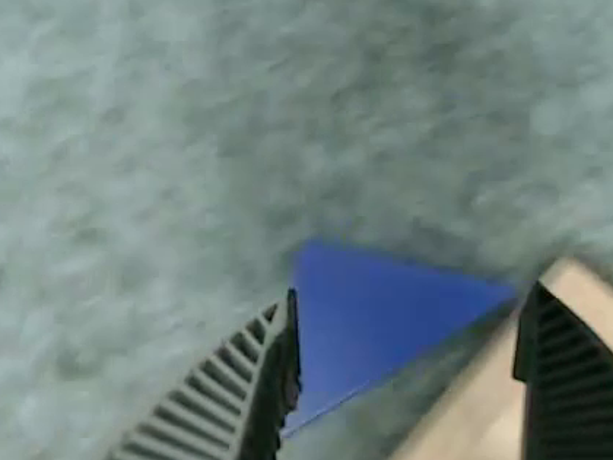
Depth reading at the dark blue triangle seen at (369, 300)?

14.3 centimeters

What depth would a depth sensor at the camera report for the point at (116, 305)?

14.5 centimeters

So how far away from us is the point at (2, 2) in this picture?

14.5 centimeters

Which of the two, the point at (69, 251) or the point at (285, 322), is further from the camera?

the point at (69, 251)

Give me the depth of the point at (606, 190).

14.0 centimeters

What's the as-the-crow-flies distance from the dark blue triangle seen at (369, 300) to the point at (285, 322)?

3.4 centimeters

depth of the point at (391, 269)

14.3 centimeters

